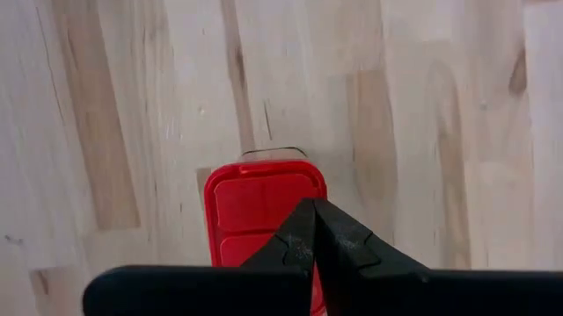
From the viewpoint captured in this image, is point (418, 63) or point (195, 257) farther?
point (195, 257)

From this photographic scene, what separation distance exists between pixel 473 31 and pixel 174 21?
0.18m

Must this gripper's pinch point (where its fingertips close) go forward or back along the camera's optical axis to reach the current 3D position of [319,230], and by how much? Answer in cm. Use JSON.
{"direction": "back", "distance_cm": 2.6}

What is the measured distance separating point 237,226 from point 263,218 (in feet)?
0.04

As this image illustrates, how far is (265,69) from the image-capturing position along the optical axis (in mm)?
172

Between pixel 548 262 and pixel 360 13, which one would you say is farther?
pixel 548 262

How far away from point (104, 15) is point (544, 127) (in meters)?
0.28

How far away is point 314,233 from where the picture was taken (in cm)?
7.6

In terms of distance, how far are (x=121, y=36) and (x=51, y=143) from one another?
0.08 meters

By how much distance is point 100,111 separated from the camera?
177 mm

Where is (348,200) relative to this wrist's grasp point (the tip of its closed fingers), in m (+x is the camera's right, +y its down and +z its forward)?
(0.032, 0.007, 0.073)

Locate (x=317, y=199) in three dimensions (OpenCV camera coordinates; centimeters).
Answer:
(1.2, 1.4, 10.3)

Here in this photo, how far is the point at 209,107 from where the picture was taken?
175 mm

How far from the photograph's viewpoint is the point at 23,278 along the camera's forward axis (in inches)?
7.64

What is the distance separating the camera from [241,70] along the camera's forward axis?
17.2 centimetres

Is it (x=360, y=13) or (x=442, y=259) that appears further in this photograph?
(x=442, y=259)

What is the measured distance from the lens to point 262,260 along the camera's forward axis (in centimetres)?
6.1

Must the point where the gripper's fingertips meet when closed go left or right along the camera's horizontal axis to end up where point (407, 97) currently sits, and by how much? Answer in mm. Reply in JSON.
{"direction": "right", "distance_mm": 66}

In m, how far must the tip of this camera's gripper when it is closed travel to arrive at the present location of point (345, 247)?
0.04

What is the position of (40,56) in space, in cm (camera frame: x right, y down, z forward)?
(-14.9, -6.3, 17.2)

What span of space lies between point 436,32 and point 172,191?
0.19m

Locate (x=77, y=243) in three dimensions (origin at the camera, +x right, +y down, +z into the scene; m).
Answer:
(-0.138, 0.056, 0.190)

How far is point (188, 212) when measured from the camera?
0.18m

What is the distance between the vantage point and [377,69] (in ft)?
0.56

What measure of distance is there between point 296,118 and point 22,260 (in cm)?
20.9
